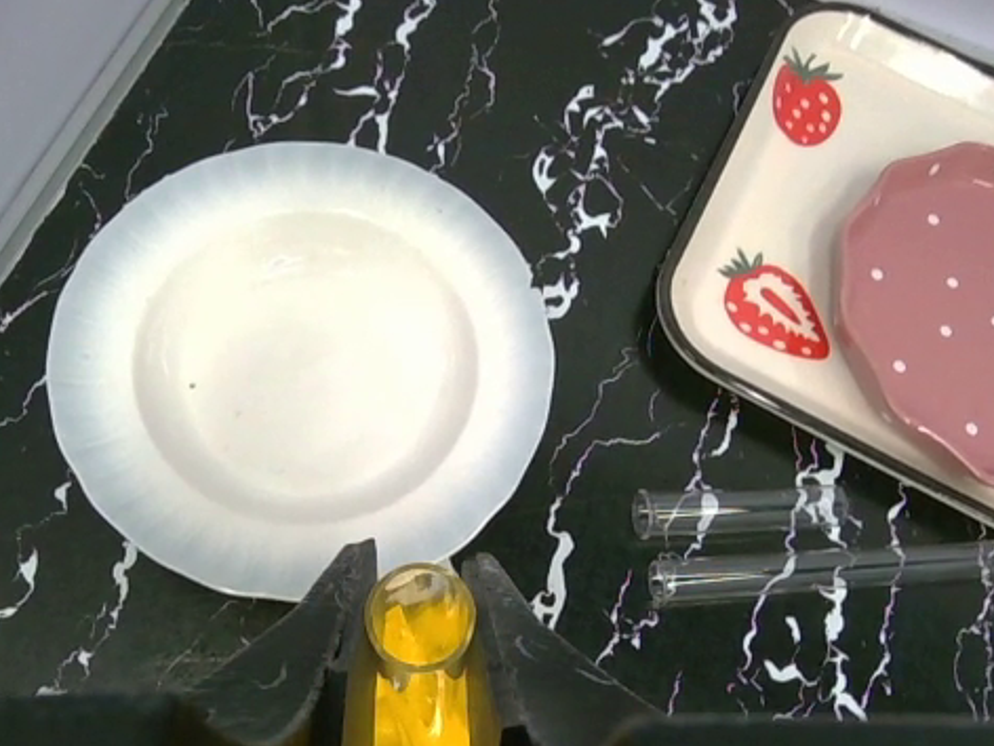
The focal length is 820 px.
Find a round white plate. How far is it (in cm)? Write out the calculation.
Location: (302, 344)
Opposite edges: (55, 433), (541, 299)
Size in the image = √((541 − 55)² + (433 − 299)²) = 504 px
Actual size ≈ 20.7 cm
Depth = focal length × actual size ÷ size in the image = 820 × 20.7 ÷ 504 = 33.7 cm
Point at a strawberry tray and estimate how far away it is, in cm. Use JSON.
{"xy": [853, 95], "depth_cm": 46.1}
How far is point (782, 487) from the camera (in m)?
0.385
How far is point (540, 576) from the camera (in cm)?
36.1
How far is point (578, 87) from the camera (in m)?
0.451
